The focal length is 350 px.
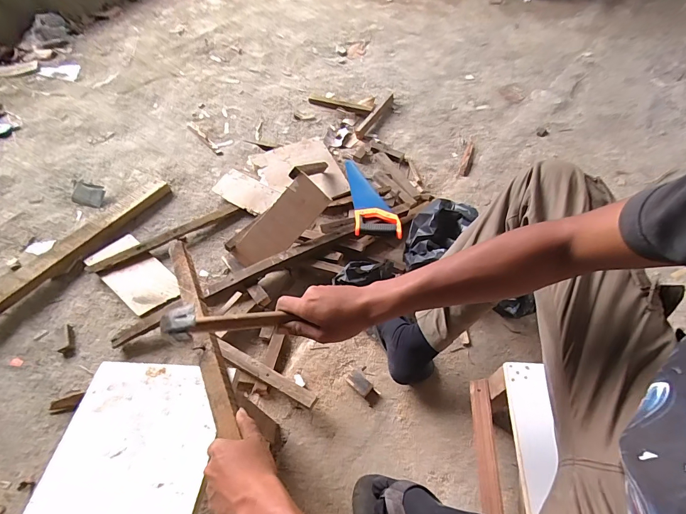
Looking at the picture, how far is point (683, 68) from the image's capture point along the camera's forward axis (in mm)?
1457

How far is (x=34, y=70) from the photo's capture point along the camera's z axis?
161.6 cm

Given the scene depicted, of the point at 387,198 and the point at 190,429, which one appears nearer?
the point at 190,429

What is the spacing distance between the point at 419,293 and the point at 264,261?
1.825ft

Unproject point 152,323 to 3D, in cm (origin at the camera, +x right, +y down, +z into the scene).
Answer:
(-44.6, 16.0, 83.8)

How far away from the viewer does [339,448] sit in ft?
2.24

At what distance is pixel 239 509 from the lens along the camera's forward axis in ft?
1.11

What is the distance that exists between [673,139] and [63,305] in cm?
196.0

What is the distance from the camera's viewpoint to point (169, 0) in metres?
1.99

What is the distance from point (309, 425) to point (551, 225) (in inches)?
23.33

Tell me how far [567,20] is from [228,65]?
1625 millimetres

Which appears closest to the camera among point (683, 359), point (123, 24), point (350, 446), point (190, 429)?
point (683, 359)

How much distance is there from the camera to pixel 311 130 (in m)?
1.30

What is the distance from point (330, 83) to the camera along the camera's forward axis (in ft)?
4.91

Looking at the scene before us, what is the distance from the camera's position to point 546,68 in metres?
1.49

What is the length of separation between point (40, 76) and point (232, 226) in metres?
1.27

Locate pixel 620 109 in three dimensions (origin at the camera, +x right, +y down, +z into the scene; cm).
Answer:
(104.9, -55.3, 130.0)

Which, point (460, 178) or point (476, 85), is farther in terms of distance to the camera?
point (476, 85)

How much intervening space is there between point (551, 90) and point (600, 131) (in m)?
0.28

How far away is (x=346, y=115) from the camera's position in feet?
4.42

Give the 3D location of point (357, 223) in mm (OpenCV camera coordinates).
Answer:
(40, -87, 940)

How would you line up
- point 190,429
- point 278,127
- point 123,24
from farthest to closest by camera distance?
1. point 123,24
2. point 278,127
3. point 190,429

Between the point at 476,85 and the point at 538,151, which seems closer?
the point at 538,151
